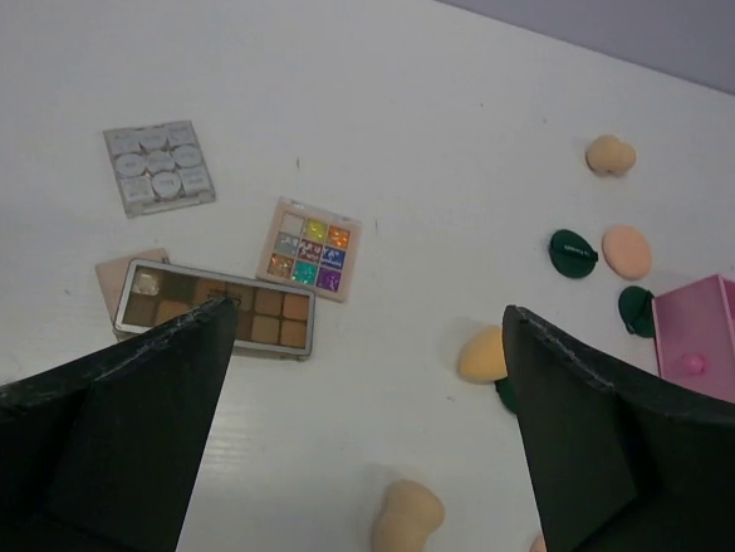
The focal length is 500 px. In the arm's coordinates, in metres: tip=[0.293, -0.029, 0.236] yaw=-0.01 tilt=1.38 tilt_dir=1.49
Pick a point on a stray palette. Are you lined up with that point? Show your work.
Stray palette: pixel (157, 160)
Going straight down, the gripper lands at: (265, 424)
Error right in the image ≈ -0.107 m
Error up in the image ≈ 0.184 m
Image right, in the arm's axes = (cos(yaw), sin(yaw)) = (cos(-0.01), sin(-0.01)) = (1.000, -0.010)
Image up, in the arm's axes = (-sin(yaw), cos(yaw)) = (0.010, 1.000)
Move = error right × image right + error up × image up = -0.107 × (1.000, -0.010) + 0.184 × (0.010, 1.000) = (-0.105, 0.185) m
Goal = tip + move = (0.293, -0.029) + (-0.105, 0.185) = (0.188, 0.156) m
Distance to move = √((-0.105)² + 0.185²) = 0.213 m
Lined up (within 0.02 m)? 0.213 ≥ 0.02, so no
